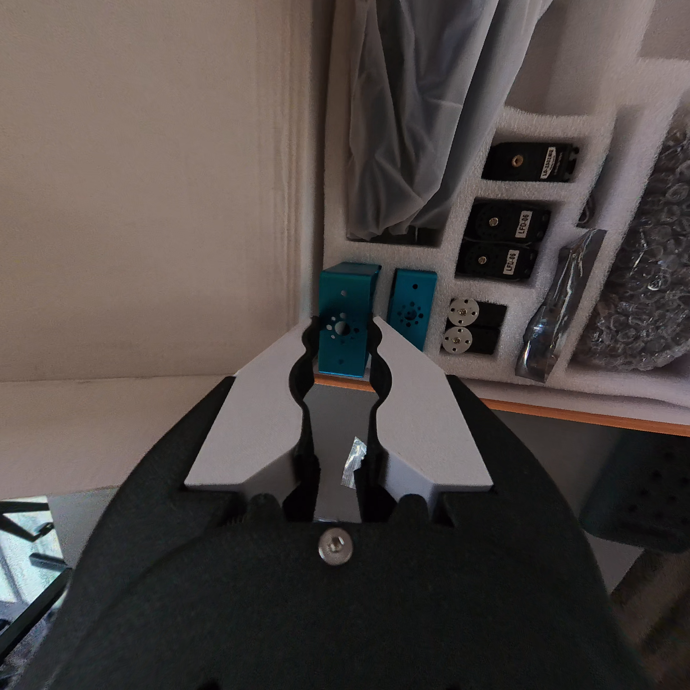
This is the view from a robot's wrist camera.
Q1. Less than 7.3 cm from the camera: is that where the surface at (127, 353) is? True or false?
A1. False

Q2. Distance of the foam insert at pixel (447, 287) from the lens?
A2. 18.7 cm

Q3. Give me the depth of the plastic bag at pixel (411, 130).
A3. 14.9 cm

Q4. Which is at a greater distance from the camera, the blue U-shaped metal bracket at pixel (341, 354) or the foil pouch at pixel (556, 314)?
A4. The foil pouch

Q5. I want to know how far the lid at pixel (150, 187) is from the camera.
A5. 14.8 cm

Q6. How far is the blue U-shaped metal bracket at pixel (341, 354) to the lid at pixel (150, 187)?
A6. 13.0 cm

